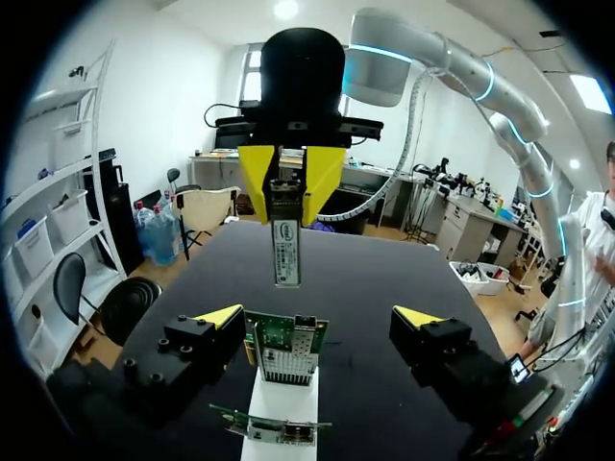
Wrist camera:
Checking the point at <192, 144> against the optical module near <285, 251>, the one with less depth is the optical module near <285, 251>.
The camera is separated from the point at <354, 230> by 2.3 m.
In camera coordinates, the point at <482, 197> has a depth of 2.1 m.
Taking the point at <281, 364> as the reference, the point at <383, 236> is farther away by 2.3 m.
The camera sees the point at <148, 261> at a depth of 1.4 m.
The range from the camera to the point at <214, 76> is 2.0 m.
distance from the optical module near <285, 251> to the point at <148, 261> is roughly 2.0 m
